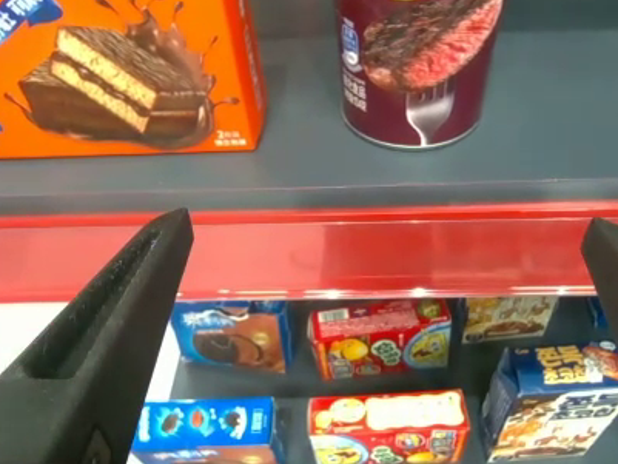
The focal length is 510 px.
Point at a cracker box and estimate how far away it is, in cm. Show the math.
Pixel: (372, 430)
Edges: (311, 434), (468, 425)
Size in pixels = sqrt((468 - 311)^2 + (434 - 425)^2) = 157 px
Physical size ≈ 14.7 cm
Distance = focal length * physical size / size in pixels = 510 * 14.7 / 157 = 47.8 cm
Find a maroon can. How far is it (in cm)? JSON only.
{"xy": [416, 20], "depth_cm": 18.4}
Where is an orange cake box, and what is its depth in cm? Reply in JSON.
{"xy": [47, 67], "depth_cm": 20.0}
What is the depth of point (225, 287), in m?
0.210
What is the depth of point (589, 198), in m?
0.211
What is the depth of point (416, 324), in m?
0.536
